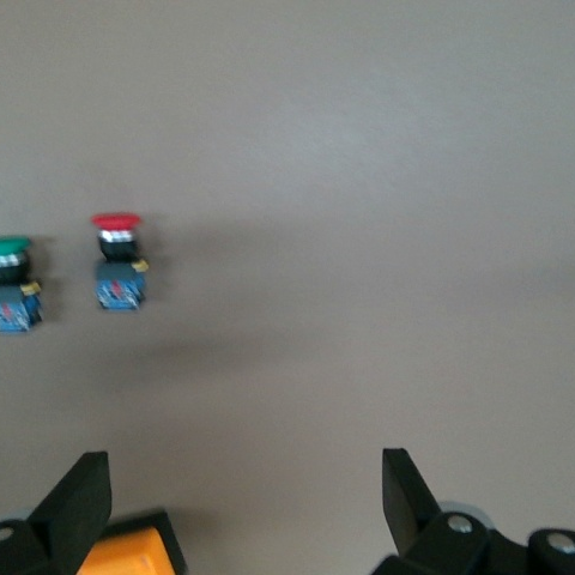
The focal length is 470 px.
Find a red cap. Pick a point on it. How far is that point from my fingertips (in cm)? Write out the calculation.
Where the fingertips would meet: pixel (246, 458), depth ≈ 16.4 cm
Red cap: pixel (123, 221), depth ≈ 37.9 cm
Forward = object depth - fingertip depth = 37.9 - 16.4 = 21.5 cm
Right of the fingertips ≈ -11.5 cm
Down from the fingertips ≈ -11.6 cm
Straight-line distance = sqrt(forward^2 + right^2 + down^2) = sqrt(21.5^2 + (-11.5)^2 + (-11.6)^2) = 27.0 cm
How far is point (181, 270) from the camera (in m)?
0.410
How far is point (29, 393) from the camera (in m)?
0.433
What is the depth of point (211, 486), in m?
0.455
